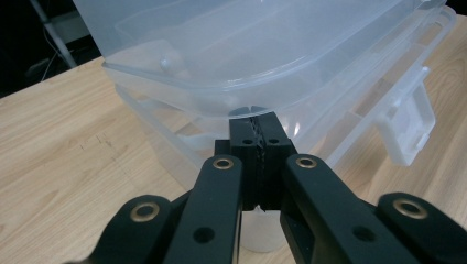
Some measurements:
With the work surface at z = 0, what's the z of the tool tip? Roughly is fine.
Around 0.13 m
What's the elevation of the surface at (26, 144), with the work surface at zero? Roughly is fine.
Around 0.00 m
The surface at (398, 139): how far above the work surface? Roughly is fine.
Around 0.06 m
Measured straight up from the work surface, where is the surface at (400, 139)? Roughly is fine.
Around 0.06 m
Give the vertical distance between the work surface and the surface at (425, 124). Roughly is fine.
Around 0.05 m
